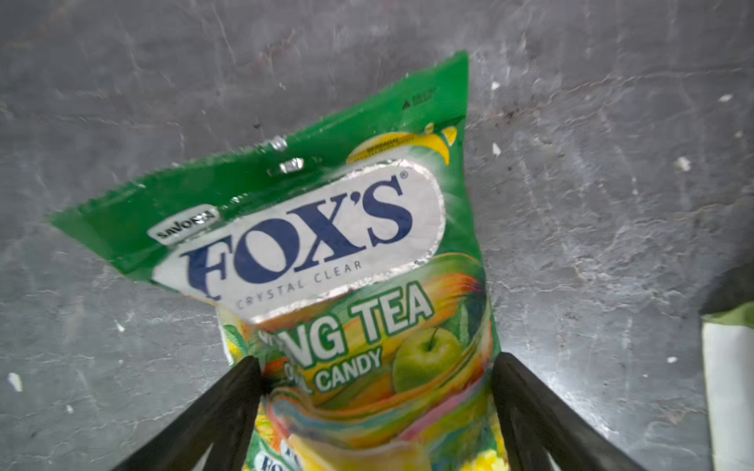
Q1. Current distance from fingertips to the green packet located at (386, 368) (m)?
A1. 0.022

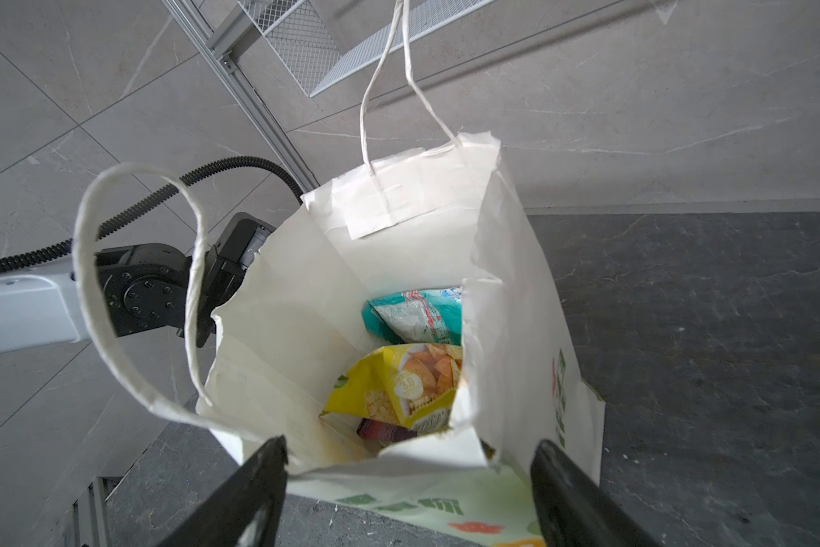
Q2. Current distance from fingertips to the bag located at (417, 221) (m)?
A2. 0.175

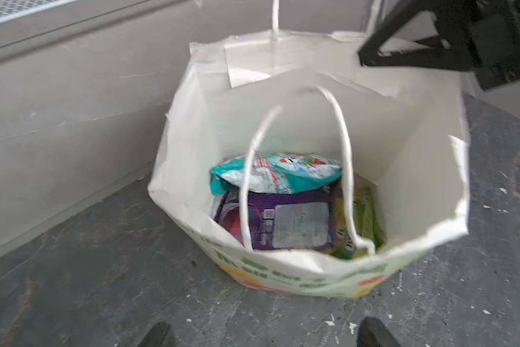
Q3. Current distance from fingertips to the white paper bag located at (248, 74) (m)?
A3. 0.231

